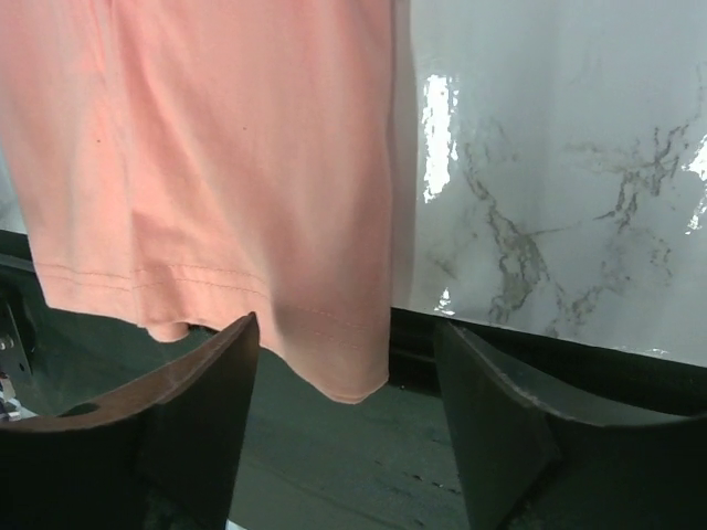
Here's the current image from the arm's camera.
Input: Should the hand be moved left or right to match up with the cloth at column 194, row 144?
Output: Left!
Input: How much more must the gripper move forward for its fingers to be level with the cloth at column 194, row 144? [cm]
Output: About 6.3 cm, forward only.
